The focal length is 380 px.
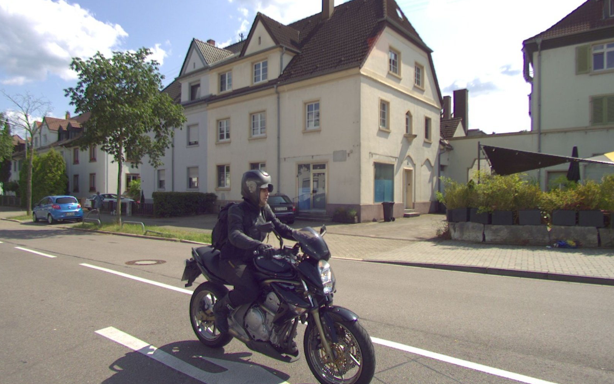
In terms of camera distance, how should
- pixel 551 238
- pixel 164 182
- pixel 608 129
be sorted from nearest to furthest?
pixel 551 238, pixel 608 129, pixel 164 182

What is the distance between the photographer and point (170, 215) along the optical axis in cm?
2287

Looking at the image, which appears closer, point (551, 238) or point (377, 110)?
point (551, 238)

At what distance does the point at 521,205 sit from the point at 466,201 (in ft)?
4.88

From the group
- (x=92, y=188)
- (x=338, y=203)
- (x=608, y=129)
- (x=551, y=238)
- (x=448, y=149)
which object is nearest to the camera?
(x=551, y=238)

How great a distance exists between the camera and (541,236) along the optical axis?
1092 cm

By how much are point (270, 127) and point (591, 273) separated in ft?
55.8

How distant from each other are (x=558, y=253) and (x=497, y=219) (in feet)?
6.87

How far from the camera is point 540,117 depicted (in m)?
24.5

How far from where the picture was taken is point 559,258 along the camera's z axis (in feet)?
29.3

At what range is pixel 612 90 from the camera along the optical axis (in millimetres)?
22682

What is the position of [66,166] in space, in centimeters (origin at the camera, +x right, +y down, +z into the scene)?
(-2769, -293, 4198)

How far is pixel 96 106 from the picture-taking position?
16.1 metres

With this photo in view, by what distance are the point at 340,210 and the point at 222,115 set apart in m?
11.0

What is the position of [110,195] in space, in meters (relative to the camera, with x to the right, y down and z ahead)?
(-16.50, 0.28, 30.92)

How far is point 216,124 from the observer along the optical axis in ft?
81.9

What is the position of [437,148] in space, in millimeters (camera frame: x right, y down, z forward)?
(8540, -2800, 25852)

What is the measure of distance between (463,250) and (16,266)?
10.5 m

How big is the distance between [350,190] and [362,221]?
158 cm

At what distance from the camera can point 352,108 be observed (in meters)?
18.5

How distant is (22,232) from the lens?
1557cm

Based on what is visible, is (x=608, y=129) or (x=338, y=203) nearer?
(x=338, y=203)

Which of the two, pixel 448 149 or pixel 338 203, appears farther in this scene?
pixel 448 149
